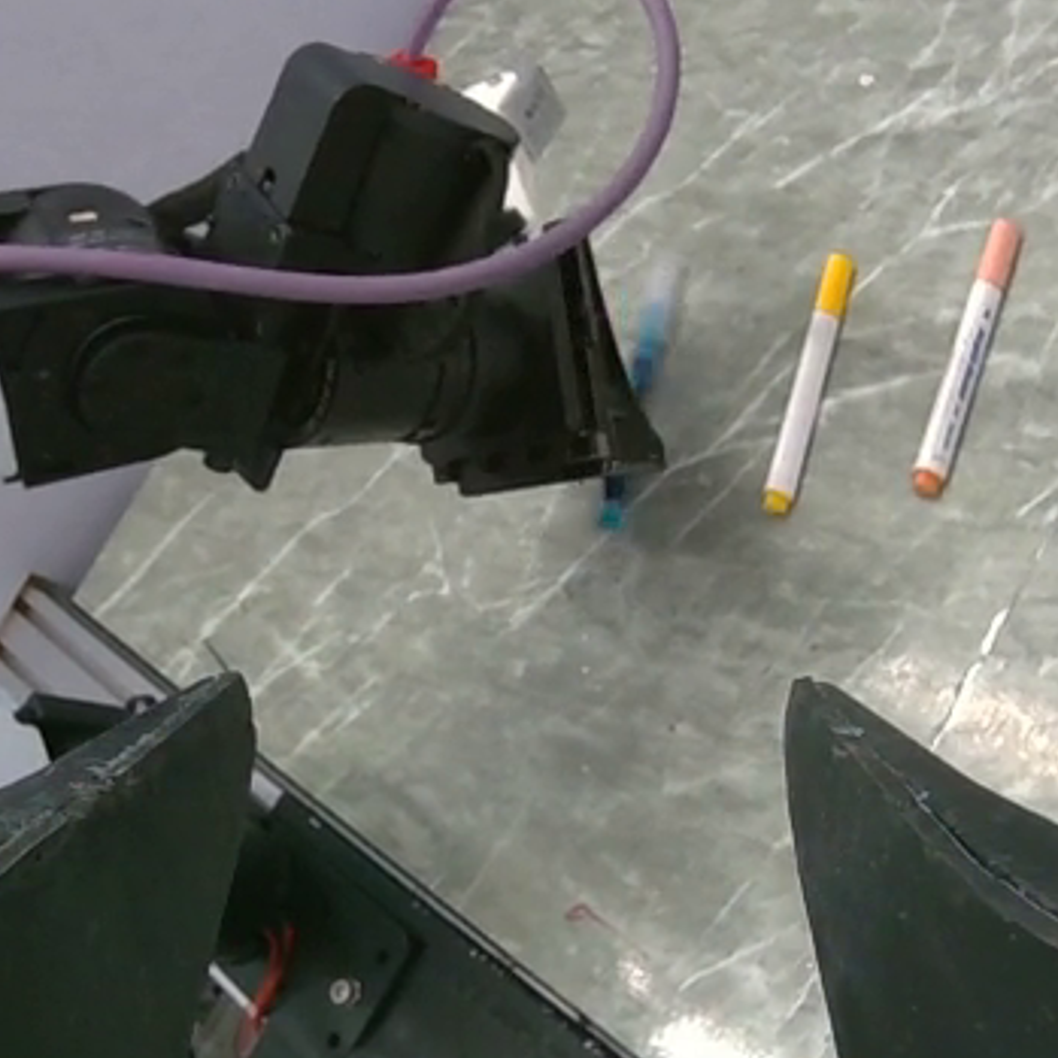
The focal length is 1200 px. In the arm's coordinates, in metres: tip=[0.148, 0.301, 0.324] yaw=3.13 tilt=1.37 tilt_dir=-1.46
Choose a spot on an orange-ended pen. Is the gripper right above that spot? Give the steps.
Orange-ended pen: at (1004, 237)
Going straight down, the gripper lands at: (1036, 985)
Error right in the image ≈ 0.039 m, ignoring height (the point only appears left of the landing spot because of the viewpoint)
Error up in the image ≈ 0.288 m
Image right, in the arm's axes = (cos(yaw), sin(yaw)) = (cos(3.13), sin(3.13)) = (-1.000, 0.012)
Image up, in the arm's axes = (-sin(yaw), cos(yaw)) = (-0.012, -1.000)
Move = error right × image right + error up × image up = 0.039 × (-1.000, 0.012) + 0.288 × (-0.012, -1.000) = (-0.042, -0.288) m
Target = tip + move = (0.148, 0.301) + (-0.042, -0.288) = (0.106, 0.013) m
Distance to move = √((-0.042)² + (-0.288)²) = 0.291 m
Lined up (within 0.02 m)? 0.291 ≥ 0.02, so no
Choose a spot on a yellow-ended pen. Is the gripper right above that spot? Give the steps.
Yellow-ended pen: at (838, 280)
Going straight down, the gripper lands at: (1036, 985)
Error right in the image ≈ -0.031 m
Error up in the image ≈ 0.296 m
Image right, in the arm's axes = (cos(yaw), sin(yaw)) = (cos(3.13), sin(3.13)) = (-1.000, 0.012)
Image up, in the arm's axes = (-sin(yaw), cos(yaw)) = (-0.012, -1.000)
Move = error right × image right + error up × image up = -0.031 × (-1.000, 0.012) + 0.296 × (-0.012, -1.000) = (0.027, -0.296) m
Target = tip + move = (0.148, 0.301) + (0.027, -0.296) = (0.175, 0.005) m
Distance to move = √(0.027² + (-0.296)²) = 0.297 m
Lined up (within 0.02 m)? 0.297 ≥ 0.02, so no
